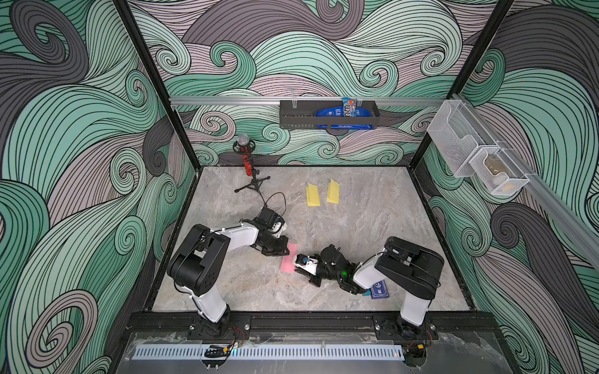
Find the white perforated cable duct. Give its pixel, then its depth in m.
(142, 352), 0.705 m
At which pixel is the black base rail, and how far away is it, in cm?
(135, 325), 76.0 cm
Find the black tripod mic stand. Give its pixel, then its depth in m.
(246, 146), 0.977 m
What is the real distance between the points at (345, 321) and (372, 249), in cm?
29.4
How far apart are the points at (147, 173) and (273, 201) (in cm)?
52.8
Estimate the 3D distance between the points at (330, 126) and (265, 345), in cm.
80.0
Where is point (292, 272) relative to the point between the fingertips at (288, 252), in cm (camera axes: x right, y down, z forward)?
1.8, 5.9, -5.3
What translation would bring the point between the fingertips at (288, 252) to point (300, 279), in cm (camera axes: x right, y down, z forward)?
4.8, 8.1, -6.1
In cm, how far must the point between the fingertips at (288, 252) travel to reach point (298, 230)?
11.4
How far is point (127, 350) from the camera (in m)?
0.71
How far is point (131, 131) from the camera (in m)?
0.78
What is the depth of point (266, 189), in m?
1.14
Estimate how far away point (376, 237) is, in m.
0.96
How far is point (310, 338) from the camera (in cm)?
73.0
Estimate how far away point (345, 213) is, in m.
1.05
